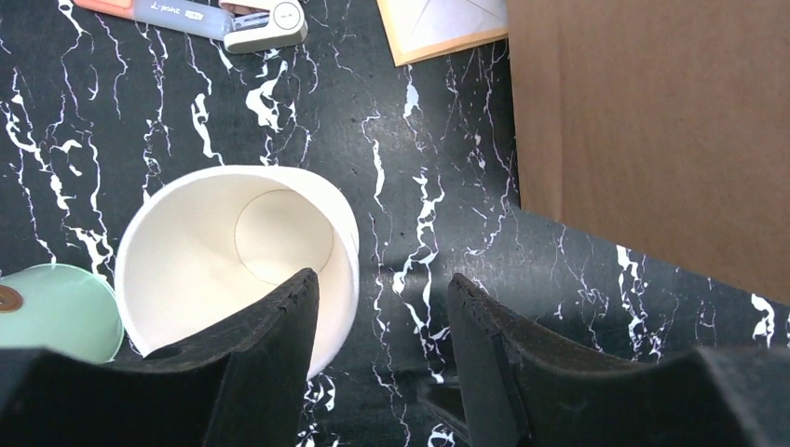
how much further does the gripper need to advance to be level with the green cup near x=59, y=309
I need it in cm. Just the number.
5.8

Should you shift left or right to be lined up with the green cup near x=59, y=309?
left

